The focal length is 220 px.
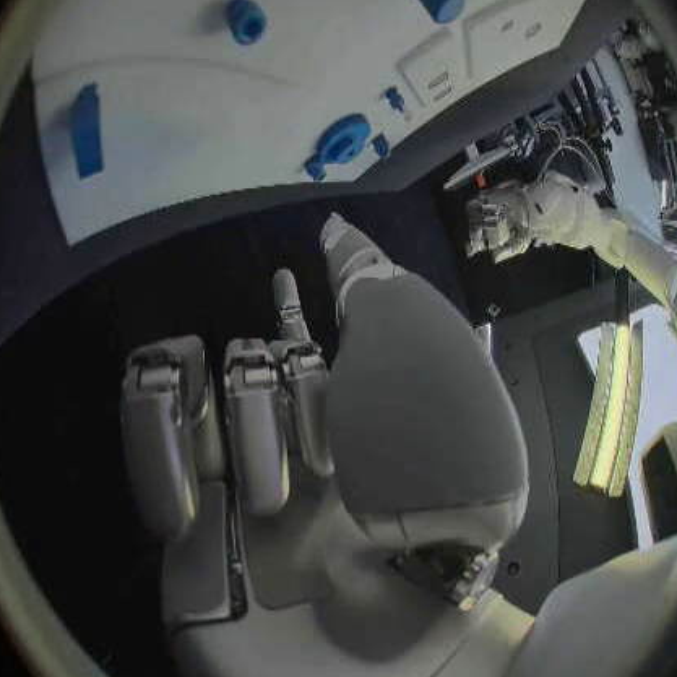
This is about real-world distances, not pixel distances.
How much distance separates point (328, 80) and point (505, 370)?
2.426 m

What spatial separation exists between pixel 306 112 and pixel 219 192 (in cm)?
9.9

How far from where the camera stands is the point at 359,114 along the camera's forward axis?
0.168 m

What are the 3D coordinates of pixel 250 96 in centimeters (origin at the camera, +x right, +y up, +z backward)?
(-5.6, 11.7, -9.4)

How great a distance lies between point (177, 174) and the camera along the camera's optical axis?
113 mm

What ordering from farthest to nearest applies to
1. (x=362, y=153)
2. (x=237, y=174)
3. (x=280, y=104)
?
1. (x=362, y=153)
2. (x=237, y=174)
3. (x=280, y=104)

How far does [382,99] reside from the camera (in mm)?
160

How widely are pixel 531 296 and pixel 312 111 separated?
10.084ft

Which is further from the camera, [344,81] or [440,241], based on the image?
[440,241]

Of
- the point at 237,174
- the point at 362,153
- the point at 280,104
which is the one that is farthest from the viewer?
the point at 362,153

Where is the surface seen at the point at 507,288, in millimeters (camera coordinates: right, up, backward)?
(2115, 471, -2197)

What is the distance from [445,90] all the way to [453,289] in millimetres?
2246

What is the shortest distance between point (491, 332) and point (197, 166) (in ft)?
9.683

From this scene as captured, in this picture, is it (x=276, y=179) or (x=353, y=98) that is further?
(x=276, y=179)

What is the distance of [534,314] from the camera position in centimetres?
198.8

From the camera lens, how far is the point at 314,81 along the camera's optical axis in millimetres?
107

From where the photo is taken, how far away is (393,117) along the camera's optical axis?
0.201 metres

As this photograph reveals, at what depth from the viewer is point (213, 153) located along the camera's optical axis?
4.73 inches

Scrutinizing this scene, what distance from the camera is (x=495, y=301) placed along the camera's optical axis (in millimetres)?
2327

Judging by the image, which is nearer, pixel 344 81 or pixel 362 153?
pixel 344 81

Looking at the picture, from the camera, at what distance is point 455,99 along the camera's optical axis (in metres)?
0.198

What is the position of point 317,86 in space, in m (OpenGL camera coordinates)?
(-0.017, 0.143, -0.113)

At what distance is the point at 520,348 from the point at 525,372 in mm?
324
